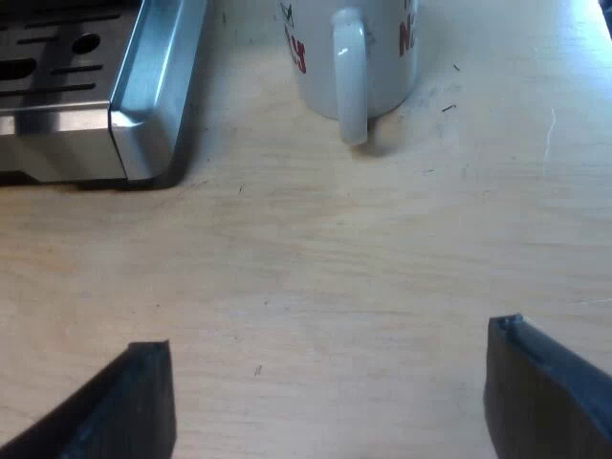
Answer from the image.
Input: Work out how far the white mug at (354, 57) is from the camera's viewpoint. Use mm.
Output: 298mm
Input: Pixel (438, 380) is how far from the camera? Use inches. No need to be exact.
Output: 11in
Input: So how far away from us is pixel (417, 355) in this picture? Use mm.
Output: 287mm
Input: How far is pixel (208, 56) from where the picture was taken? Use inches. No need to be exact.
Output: 17in
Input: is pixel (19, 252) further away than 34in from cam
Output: No
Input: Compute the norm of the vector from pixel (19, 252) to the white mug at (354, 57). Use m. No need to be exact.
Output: 0.23m
